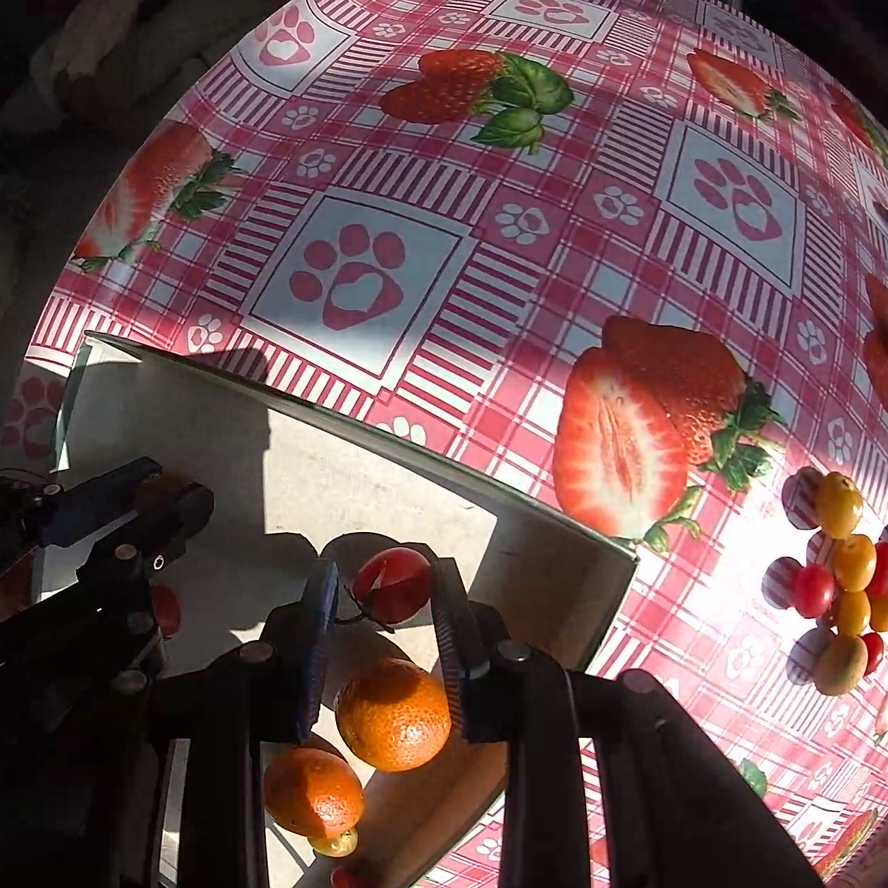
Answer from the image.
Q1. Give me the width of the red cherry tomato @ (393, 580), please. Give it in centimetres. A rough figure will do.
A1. Around 2 centimeters, I'd say.

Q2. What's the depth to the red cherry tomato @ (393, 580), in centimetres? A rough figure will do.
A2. It's 11 centimeters away.

